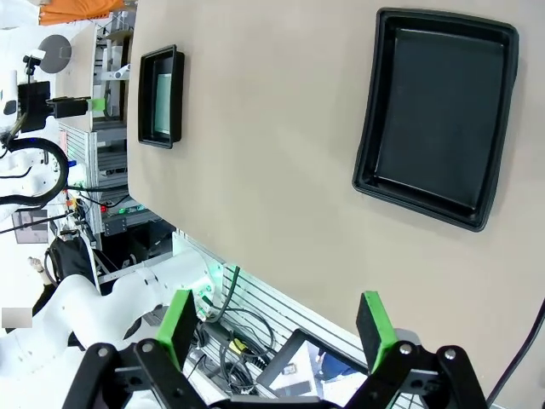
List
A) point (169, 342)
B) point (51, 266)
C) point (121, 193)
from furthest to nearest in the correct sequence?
point (121, 193) → point (51, 266) → point (169, 342)

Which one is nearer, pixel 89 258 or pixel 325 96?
pixel 325 96

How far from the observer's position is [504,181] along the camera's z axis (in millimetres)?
226

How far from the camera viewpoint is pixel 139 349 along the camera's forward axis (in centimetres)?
9.6

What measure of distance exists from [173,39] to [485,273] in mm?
621

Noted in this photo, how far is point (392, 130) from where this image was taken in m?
0.290

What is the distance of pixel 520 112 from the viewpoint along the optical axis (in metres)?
0.200

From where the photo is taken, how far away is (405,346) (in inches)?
3.92

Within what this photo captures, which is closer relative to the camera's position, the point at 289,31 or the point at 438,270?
the point at 438,270

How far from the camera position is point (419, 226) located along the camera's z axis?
0.966ft

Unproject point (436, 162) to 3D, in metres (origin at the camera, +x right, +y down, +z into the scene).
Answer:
(0.162, -0.049, 0.269)

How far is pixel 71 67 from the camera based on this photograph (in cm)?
144.5

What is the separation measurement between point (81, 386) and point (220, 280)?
0.708 metres

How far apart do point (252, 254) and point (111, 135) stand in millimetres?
1395

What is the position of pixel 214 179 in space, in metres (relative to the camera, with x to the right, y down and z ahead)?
(-0.097, -0.053, 0.498)

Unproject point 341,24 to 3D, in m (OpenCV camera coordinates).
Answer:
(0.079, -0.214, 0.296)

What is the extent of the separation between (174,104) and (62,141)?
194.0 centimetres

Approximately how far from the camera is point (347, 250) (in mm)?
360

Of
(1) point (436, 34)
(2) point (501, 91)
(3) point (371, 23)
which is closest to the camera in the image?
(2) point (501, 91)

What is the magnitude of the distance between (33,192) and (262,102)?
152.3 cm

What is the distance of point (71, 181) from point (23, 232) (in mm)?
1273

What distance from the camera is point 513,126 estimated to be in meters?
0.208

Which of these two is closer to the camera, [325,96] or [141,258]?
[325,96]
